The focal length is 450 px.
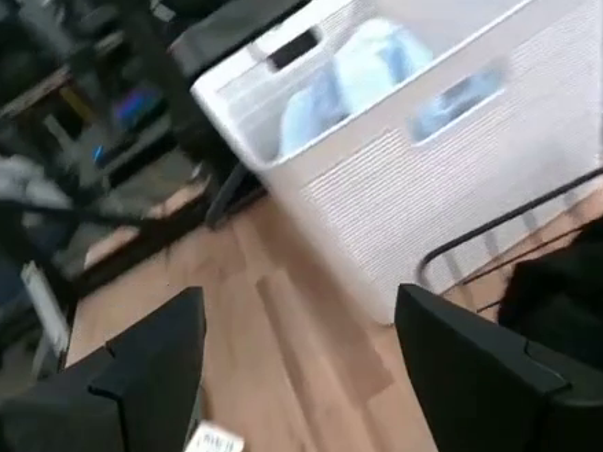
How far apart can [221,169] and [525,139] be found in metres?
0.496

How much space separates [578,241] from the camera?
303 mm

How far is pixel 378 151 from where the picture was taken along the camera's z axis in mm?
324

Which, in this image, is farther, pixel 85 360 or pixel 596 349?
pixel 596 349

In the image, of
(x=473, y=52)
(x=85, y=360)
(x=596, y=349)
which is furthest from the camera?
(x=473, y=52)

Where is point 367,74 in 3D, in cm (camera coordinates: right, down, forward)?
(6.0, -14.0, 42.1)

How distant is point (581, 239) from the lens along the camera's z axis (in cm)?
30.2

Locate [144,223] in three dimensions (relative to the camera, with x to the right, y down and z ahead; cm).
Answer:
(-27.5, -0.5, 76.2)

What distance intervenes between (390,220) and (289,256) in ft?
0.833

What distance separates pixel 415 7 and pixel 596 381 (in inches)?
23.18

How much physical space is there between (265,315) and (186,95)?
35.4 centimetres

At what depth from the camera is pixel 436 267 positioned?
412 millimetres

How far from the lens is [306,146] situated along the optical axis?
0.301 metres

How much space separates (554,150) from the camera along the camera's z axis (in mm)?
390

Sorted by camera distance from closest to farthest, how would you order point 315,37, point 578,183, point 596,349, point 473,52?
point 596,349
point 473,52
point 578,183
point 315,37

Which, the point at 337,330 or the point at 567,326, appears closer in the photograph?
the point at 567,326

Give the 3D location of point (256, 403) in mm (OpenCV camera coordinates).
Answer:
(-46, 177, 442)

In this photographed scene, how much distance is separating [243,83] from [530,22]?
1.295ft

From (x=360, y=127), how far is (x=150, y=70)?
0.441 m

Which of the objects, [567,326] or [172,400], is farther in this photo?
[567,326]

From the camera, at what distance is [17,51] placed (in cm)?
35.3

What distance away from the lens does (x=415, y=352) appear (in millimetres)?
97

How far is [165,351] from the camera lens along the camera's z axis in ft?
0.236
